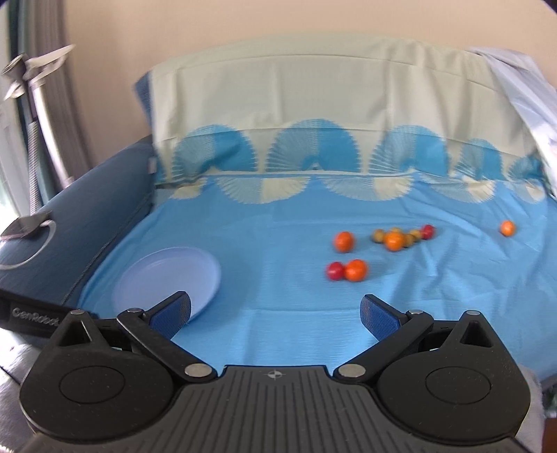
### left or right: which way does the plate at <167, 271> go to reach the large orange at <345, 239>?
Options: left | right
right

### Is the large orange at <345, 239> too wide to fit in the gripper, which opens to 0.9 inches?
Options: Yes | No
Yes

